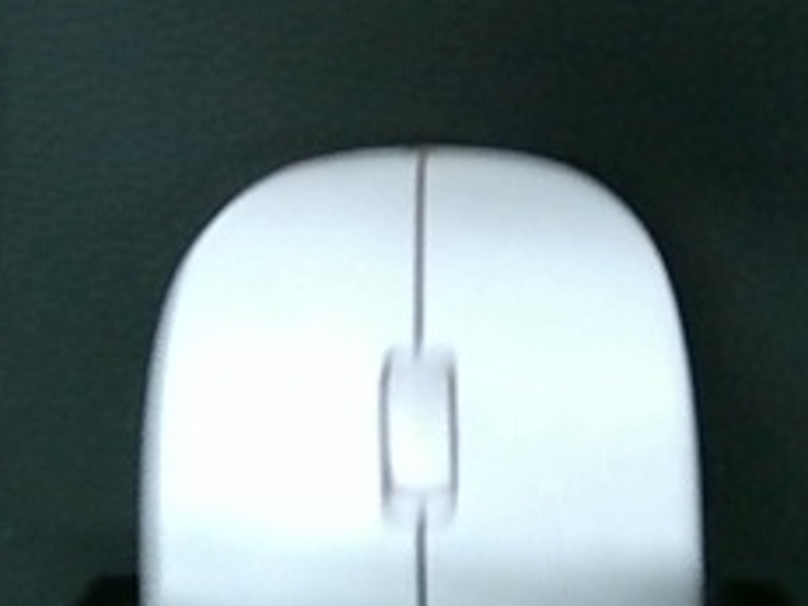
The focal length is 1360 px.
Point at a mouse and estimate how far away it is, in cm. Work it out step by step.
Location: (421, 548)
Opposite edges: (141, 574), (701, 574)
Apparent size = 701 − 141 = 560 px
Actual size ≈ 5.7 cm
Distance from the camera = focal length × actual size ÷ apparent size = 1360 × 5.7 ÷ 560 = 13.8 cm
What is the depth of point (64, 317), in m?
0.16
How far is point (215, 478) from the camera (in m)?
0.14
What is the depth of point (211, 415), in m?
0.14
